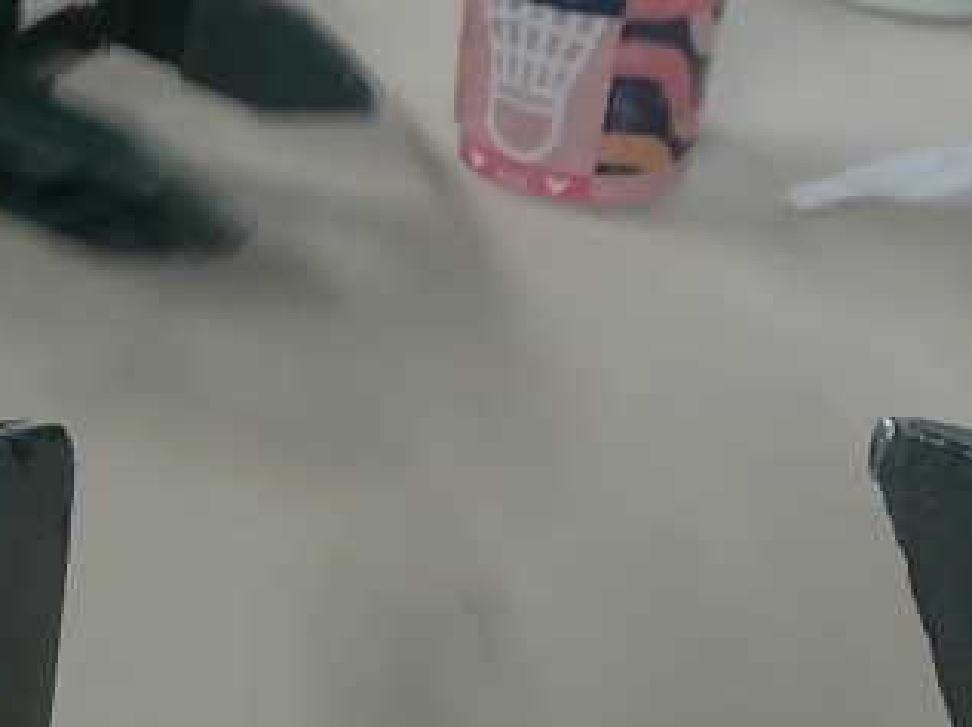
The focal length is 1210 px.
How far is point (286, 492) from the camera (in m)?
0.219
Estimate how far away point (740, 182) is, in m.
0.324
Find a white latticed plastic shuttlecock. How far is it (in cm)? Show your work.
Location: (544, 50)
Edges: (508, 153), (546, 8)
Size in the image = √((546 − 508)² + (153 − 8)²) = 150 px
Actual size ≈ 3.9 cm
Depth = focal length × actual size ÷ size in the image = 1210 × 3.9 ÷ 150 = 31.5 cm
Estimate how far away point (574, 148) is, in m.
0.303
